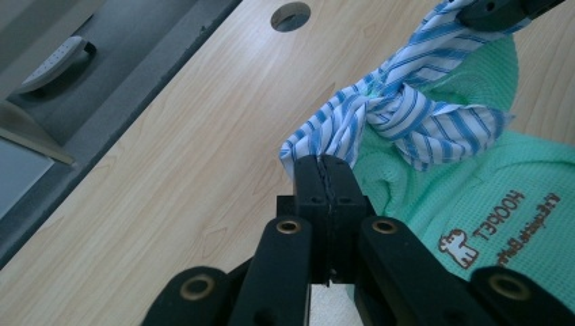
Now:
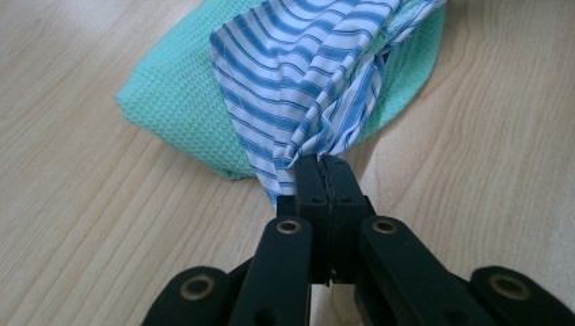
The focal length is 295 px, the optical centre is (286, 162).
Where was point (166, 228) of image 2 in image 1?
out of view
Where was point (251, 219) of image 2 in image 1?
out of view
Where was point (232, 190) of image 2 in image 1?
out of view
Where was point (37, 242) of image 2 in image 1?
out of view
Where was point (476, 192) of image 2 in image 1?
out of view
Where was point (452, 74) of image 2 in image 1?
out of view
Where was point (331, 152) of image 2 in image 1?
moved
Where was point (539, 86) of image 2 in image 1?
out of view
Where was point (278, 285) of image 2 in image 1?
on the gripper
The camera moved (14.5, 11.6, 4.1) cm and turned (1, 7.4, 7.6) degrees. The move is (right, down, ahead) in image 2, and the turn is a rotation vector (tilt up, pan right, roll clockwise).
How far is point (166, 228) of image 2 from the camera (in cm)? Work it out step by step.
Match in image 1: out of view, so can't triangulate
Depth by eye ≈ 13.2 cm
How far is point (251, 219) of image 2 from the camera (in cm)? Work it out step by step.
Match in image 1: out of view, so can't triangulate
Depth by eye ≈ 12.5 cm
